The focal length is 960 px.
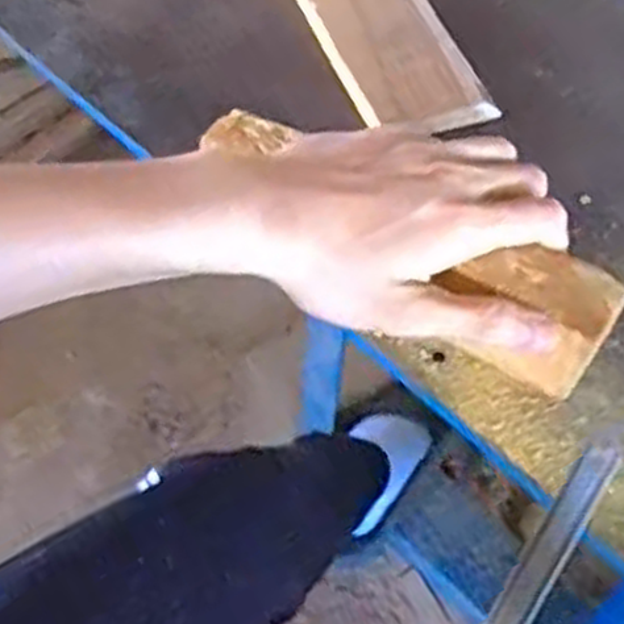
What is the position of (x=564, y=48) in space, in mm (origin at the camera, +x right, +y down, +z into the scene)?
(153, -163, 605)

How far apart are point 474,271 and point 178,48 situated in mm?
260

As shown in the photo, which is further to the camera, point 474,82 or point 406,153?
point 474,82

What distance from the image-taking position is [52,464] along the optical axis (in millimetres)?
1220

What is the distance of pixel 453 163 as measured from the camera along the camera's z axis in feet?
1.404

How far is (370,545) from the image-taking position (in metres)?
1.137

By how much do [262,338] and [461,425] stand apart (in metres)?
0.884

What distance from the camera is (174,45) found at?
58.4 centimetres

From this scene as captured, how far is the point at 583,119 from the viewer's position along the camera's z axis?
56.4cm

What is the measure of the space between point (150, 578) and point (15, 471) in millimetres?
673

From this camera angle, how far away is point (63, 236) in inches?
14.73

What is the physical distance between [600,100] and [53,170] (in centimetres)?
33.8

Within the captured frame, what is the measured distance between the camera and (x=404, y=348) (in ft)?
1.511

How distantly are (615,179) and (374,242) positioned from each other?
187 millimetres

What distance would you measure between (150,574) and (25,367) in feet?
2.556

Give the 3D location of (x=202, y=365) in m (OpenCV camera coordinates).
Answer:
(-0.152, 0.072, 1.308)

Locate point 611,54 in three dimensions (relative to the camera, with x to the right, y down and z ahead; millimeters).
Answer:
(179, -157, 601)

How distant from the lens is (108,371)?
130.3 cm

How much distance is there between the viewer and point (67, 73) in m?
0.576
